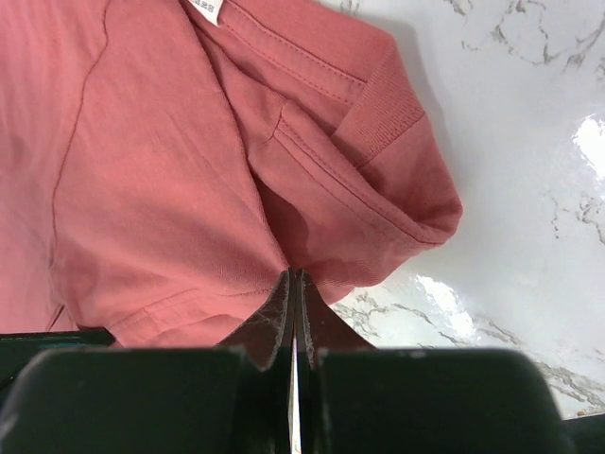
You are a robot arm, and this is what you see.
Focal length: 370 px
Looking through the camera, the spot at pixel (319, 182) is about 15 cm away.
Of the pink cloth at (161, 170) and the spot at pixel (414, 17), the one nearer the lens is the spot at pixel (414, 17).
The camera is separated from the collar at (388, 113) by 14 cm.
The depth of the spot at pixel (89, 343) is 25 cm.
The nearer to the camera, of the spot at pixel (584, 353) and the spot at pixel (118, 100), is the spot at pixel (584, 353).
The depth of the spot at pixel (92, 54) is 20 cm.
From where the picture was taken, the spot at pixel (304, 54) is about 15 cm away.
